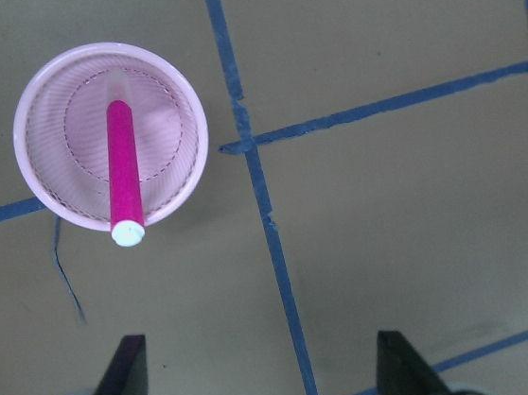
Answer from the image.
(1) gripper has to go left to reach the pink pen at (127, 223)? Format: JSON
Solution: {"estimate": true}
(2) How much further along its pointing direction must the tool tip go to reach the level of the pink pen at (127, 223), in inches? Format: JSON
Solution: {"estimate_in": 1.8}
